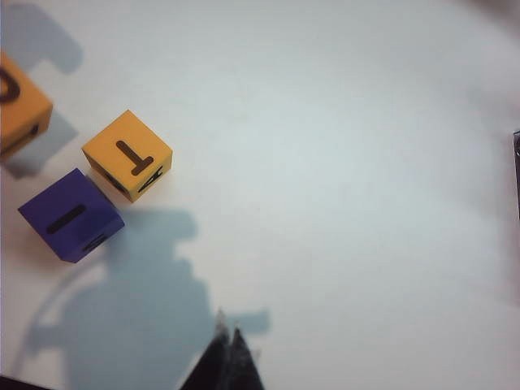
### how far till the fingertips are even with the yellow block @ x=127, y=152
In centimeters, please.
21.2cm.

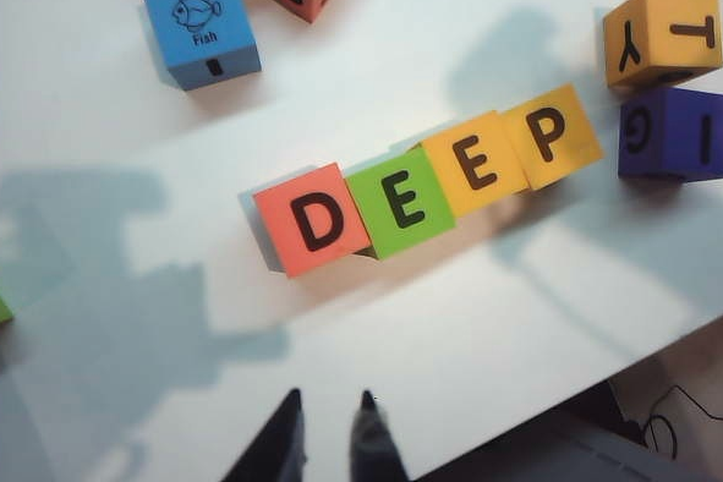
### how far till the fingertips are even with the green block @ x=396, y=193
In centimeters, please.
20.9cm.

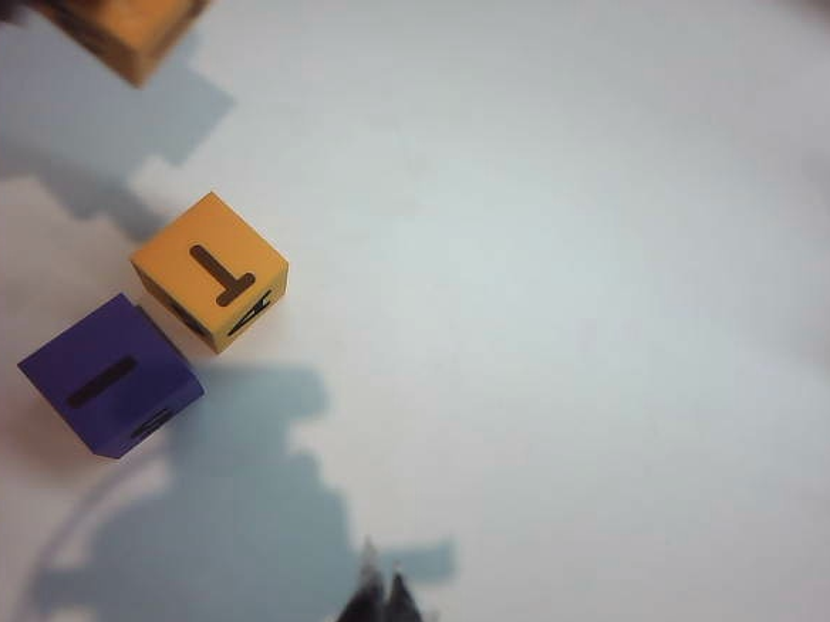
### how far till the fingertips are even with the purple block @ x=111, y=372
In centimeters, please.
16.7cm.

